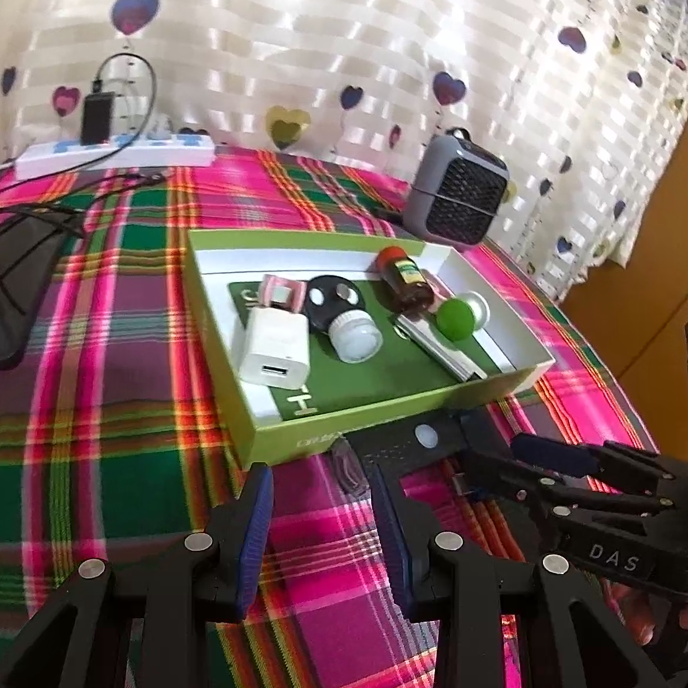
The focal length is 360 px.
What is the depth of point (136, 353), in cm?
17.2
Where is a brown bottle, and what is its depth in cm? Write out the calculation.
Position in the image: (412, 293)
Endpoints: (388, 286), (421, 272)
Size in the image = sqrt((421 - 388)^2 + (286 - 272)^2) = 36 px
Real size ≈ 2.6 cm
Distance from the camera = focal length * real size / size in the image = 360 * 2.6 / 36 = 26.0 cm
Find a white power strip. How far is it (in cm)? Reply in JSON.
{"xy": [184, 148], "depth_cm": 34.0}
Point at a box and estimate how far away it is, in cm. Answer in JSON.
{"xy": [275, 426], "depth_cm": 12.7}
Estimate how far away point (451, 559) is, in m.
0.070
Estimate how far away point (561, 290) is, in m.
0.859
